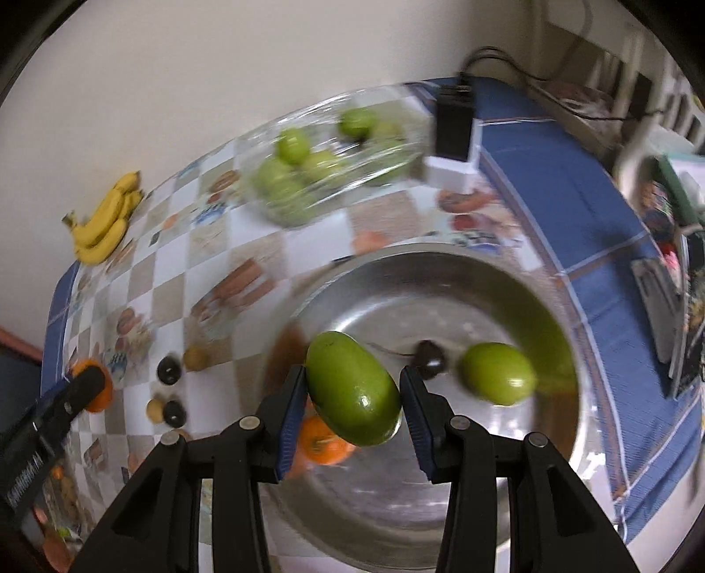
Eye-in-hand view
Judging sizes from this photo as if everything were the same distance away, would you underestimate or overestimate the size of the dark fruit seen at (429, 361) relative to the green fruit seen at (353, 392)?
underestimate
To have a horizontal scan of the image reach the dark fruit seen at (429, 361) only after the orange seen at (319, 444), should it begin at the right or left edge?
left
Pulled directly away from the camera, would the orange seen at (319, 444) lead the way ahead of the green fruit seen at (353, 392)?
yes
